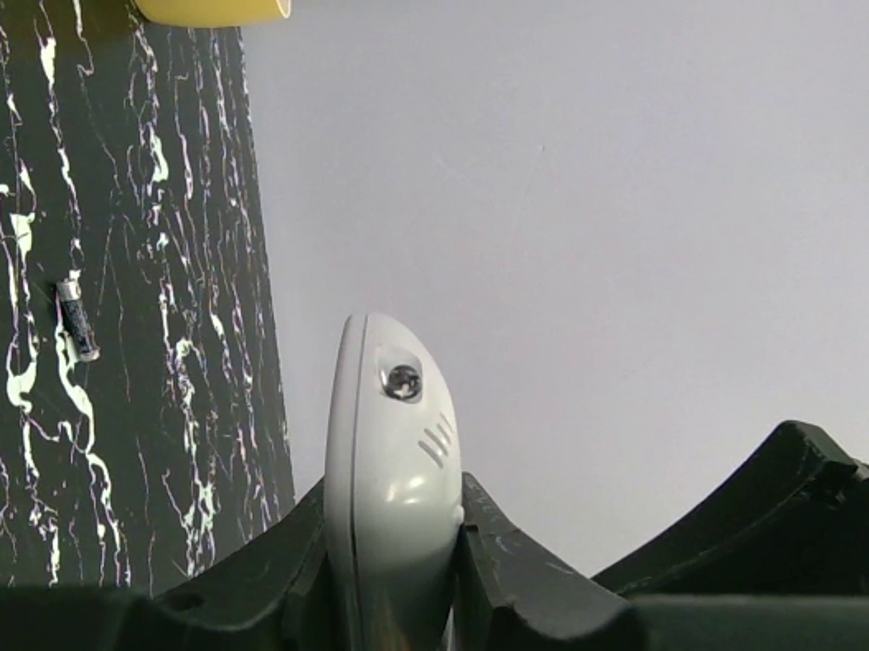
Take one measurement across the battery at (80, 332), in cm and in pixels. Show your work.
True size ≈ 4.3 cm
Opposite edges: (65, 281), (89, 361)
Size in the image = √((89 - 65)² + (361 - 281)²) = 84 px
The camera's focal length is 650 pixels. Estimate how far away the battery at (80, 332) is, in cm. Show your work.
Distance = focal length · true size / size in the image = 650 · 4.3 / 84 = 33.3 cm
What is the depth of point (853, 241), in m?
0.734
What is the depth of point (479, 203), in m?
0.769
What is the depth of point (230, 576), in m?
0.083
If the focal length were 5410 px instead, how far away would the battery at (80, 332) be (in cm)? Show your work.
Distance = focal length · true size / size in the image = 5410 · 4.3 / 84 = 276.9 cm
